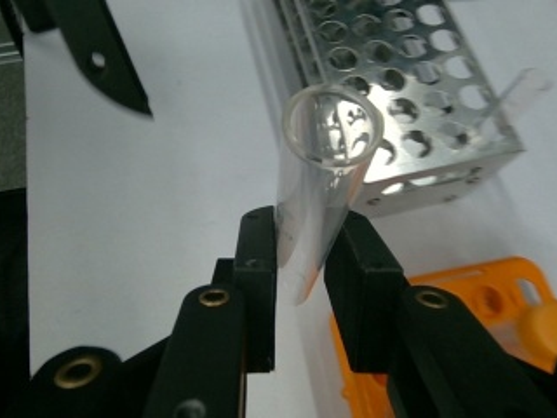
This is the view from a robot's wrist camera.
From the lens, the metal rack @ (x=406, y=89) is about 24 centimeters away.
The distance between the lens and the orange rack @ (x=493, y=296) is 22 centimeters.
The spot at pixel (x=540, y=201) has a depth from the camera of 30 centimeters.
